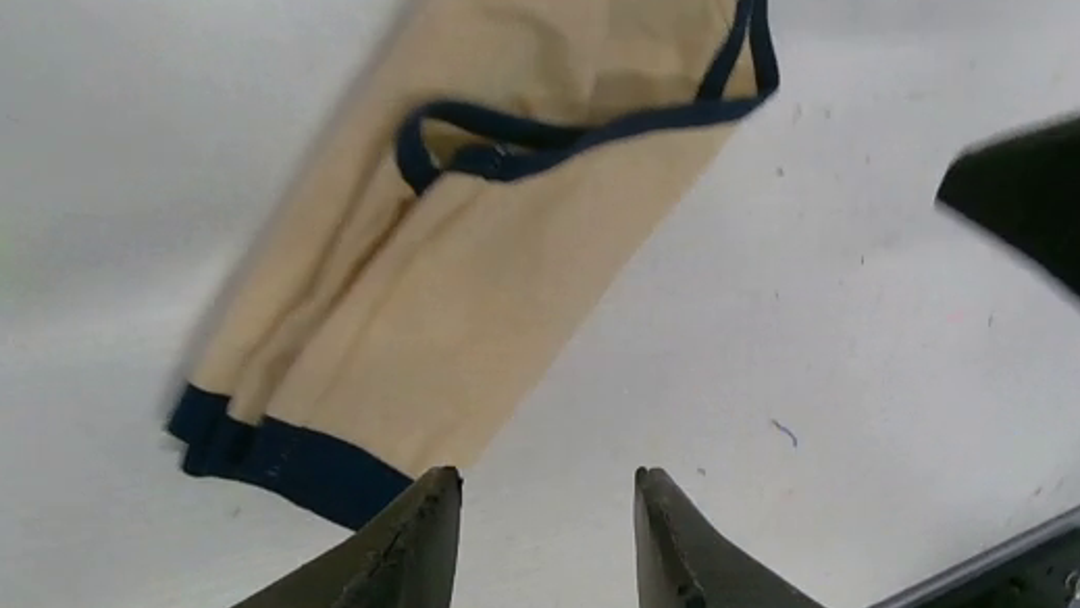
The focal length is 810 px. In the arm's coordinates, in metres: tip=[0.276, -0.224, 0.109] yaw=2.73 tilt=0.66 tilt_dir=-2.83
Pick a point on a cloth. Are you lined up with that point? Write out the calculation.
Cloth: at (577, 63)
Going straight down, the gripper lands at: (402, 322)
Gap right in the image: about 0.053 m
Gap up in the image: about 0.063 m
Image right, in the arm's axes = (cos(yaw), sin(yaw)) = (cos(2.73), sin(2.73)) = (-0.916, 0.400)
Image up, in the arm's axes = (-sin(yaw), cos(yaw)) = (-0.400, -0.916)
Move = gap right * image right + gap up * image up = 0.053 * (-0.916, 0.400) + 0.063 * (-0.400, -0.916) = (-0.074, -0.037) m
Goal = tip + move = (0.276, -0.224) + (-0.074, -0.037) = (0.202, -0.261) m
Distance to move = sqrt((-0.074)^2 + (-0.037)^2) = 0.083 m
Lined up (within 0.02 m)? 0.083 >= 0.02, so no
